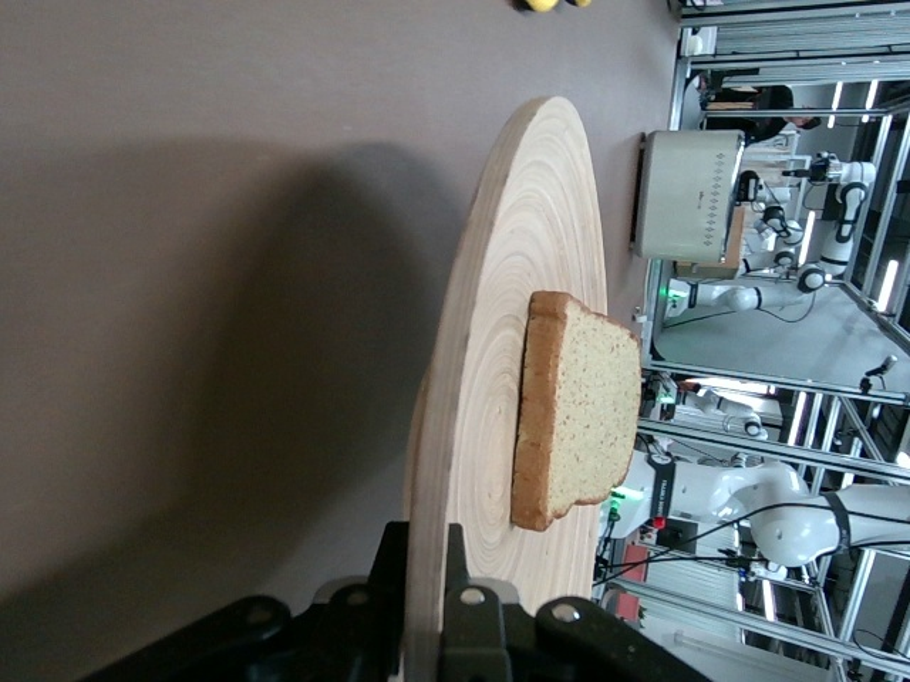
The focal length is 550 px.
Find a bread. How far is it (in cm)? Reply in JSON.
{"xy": [576, 404], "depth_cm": 23.6}
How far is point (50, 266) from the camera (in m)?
0.125
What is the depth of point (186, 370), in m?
0.163
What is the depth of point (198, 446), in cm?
17.2
